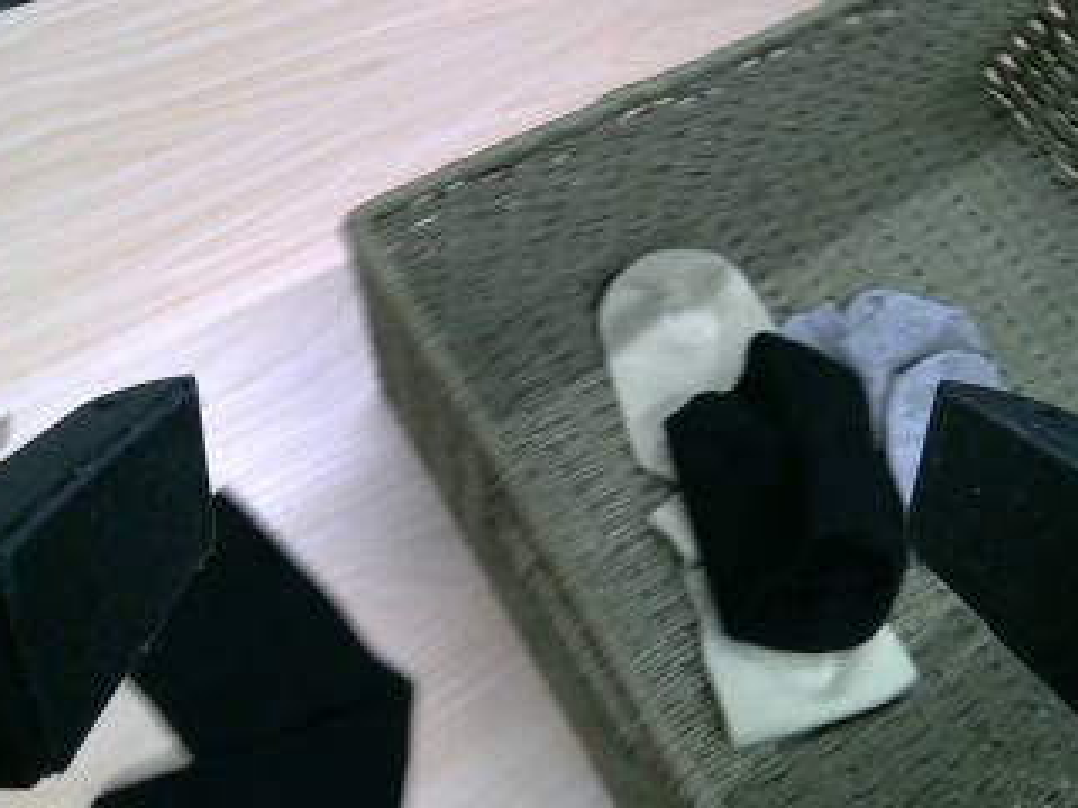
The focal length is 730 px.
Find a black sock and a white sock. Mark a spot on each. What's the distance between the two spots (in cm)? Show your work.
Black sock: at (793, 506), depth ≈ 25.5 cm
White sock: at (685, 314), depth ≈ 33.2 cm
Difference across the image ≈ 7.9 cm
Depth difference = 33.2 - 25.5 = 7.7 cm
Straight-line distance = √(difference across the image² + depth difference²) = √(7.9² + 7.7²) = 11.0 cm
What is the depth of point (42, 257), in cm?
32.6
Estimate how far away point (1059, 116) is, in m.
0.377
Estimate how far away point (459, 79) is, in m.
0.385
